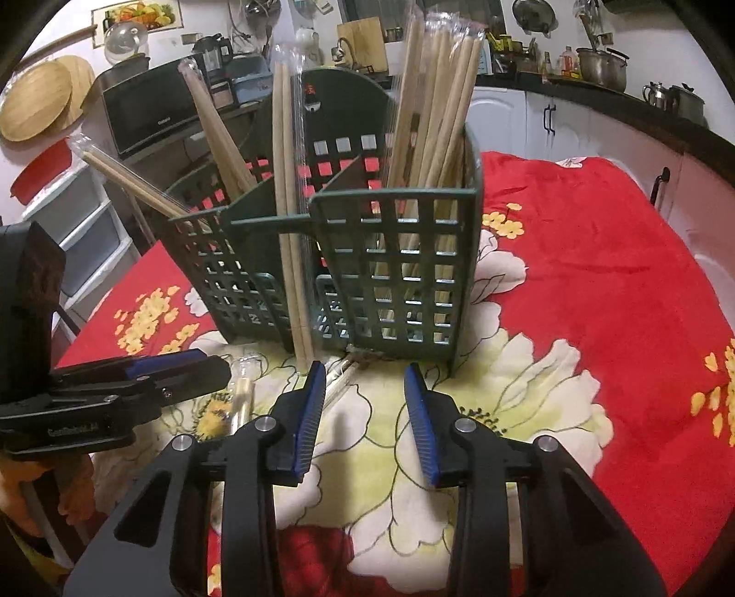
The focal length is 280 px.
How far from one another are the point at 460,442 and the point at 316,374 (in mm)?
62

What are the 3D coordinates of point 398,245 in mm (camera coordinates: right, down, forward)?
(13, -22, 110)

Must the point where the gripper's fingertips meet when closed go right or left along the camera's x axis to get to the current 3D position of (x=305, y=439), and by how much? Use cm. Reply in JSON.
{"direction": "left", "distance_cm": 1.9}

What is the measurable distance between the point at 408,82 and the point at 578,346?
181 millimetres

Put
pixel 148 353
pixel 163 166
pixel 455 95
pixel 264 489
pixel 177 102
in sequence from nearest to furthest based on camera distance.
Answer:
1. pixel 264 489
2. pixel 455 95
3. pixel 148 353
4. pixel 177 102
5. pixel 163 166

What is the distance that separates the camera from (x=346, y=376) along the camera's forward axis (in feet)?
0.530

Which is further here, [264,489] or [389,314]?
[389,314]

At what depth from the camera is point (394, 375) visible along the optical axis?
156 millimetres

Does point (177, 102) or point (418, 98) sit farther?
point (177, 102)

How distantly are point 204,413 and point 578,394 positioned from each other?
8.93 inches

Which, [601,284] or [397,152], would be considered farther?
[601,284]

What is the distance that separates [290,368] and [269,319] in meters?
0.034

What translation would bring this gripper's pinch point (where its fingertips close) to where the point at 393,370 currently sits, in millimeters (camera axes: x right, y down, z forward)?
(15, 3, 29)

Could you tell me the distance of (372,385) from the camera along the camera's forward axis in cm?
15.4

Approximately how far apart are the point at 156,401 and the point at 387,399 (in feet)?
0.387

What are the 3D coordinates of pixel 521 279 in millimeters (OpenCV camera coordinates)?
(115, -16, 185)

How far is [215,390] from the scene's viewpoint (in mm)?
131

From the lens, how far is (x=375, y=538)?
0.094 meters

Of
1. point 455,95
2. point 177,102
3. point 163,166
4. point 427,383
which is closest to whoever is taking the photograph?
point 455,95

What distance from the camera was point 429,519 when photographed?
0.097 metres

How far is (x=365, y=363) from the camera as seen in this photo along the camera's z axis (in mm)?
166

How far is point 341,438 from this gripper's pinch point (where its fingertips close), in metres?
0.037

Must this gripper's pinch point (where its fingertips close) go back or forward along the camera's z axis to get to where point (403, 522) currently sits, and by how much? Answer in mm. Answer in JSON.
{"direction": "back", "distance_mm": 31}

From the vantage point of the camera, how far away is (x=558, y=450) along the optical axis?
6.0 cm

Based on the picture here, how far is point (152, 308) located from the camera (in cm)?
25.8

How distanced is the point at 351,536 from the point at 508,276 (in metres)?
0.194

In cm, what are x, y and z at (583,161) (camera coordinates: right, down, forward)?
(38.6, -24.7, 34.1)
